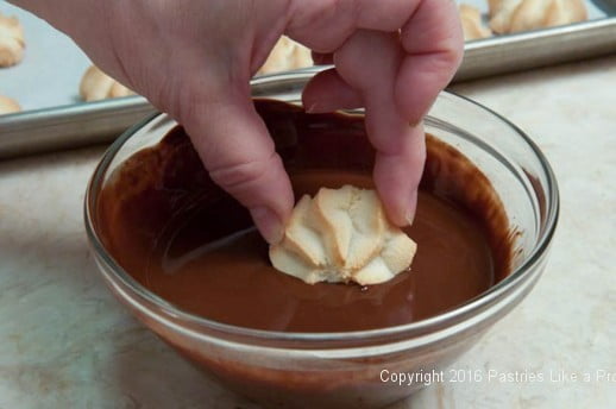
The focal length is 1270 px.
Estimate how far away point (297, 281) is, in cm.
43.9
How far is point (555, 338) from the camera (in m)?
0.47
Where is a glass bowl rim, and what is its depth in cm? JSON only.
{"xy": [330, 337], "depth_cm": 36.8}
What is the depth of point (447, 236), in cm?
46.6
